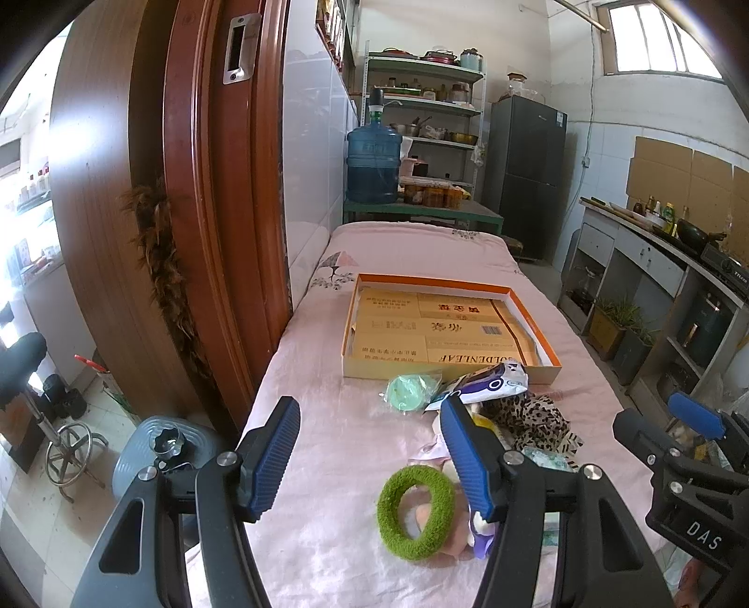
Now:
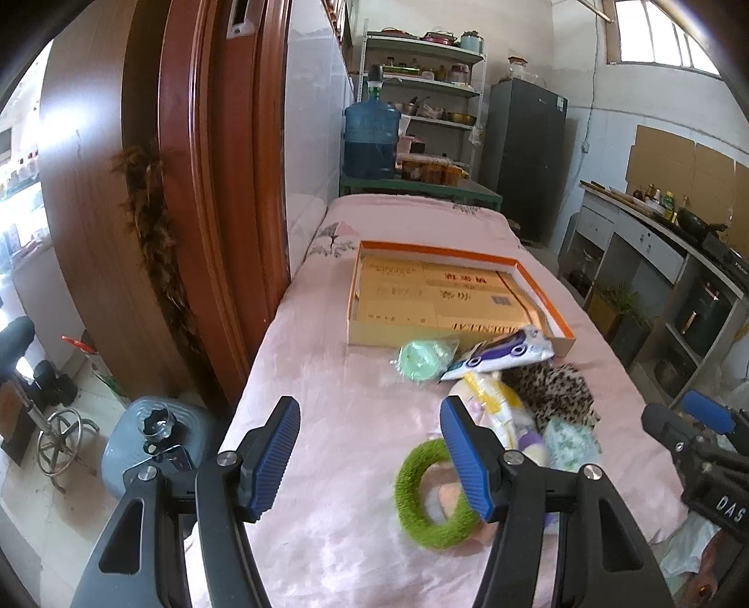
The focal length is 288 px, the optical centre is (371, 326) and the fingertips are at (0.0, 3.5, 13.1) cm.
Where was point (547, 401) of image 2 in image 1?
[525, 429]
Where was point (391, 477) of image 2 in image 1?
[375, 497]
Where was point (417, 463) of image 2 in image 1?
[396, 486]
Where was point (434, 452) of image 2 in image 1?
[410, 477]
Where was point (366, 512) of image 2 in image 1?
[352, 527]
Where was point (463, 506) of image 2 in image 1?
[432, 524]
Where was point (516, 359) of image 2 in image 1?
[492, 393]
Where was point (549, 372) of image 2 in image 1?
[526, 404]
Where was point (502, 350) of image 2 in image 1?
[481, 384]
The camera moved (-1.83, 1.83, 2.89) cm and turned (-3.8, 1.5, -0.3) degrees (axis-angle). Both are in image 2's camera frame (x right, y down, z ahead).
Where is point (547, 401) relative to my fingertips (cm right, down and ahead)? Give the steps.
Same point in image 1: (525, 429)
Lens distortion: too large to triangulate
Depth ≈ 23.6 cm
Right of the camera ≈ 17.2 cm
Down from the camera ≈ 7.3 cm
Offset = (right, down, depth) − fingertips = (17.2, 7.3, 23.6) − (0.0, 3.5, 13.1) = (17.2, 3.8, 10.5) cm
If I closed now, would that point be between the fingertips? no
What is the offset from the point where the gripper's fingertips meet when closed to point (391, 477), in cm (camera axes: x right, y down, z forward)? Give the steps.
Same point in image 1: (375, 497)
Lens distortion: too large to triangulate
Depth ≈ 20.2 cm
Right of the camera ≈ 1.6 cm
Down from the camera ≈ 11.7 cm
Offset = (right, down, depth) − fingertips = (1.6, 11.7, 20.2) − (0.0, 3.5, 13.1) = (1.6, 8.2, 7.1) cm
If I closed now, would that point be between the fingertips? no
